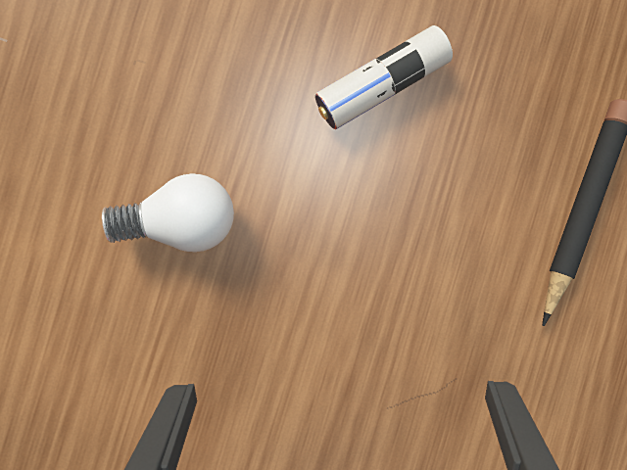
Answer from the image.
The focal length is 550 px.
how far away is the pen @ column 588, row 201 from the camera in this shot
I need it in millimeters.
203 millimeters.
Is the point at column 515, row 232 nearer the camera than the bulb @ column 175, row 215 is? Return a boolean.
False
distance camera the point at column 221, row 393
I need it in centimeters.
19.9 centimeters.
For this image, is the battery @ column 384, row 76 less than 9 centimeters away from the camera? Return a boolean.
False
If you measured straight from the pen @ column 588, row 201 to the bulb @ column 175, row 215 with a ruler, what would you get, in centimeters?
15.1 centimeters.
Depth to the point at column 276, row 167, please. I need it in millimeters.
198 millimeters.
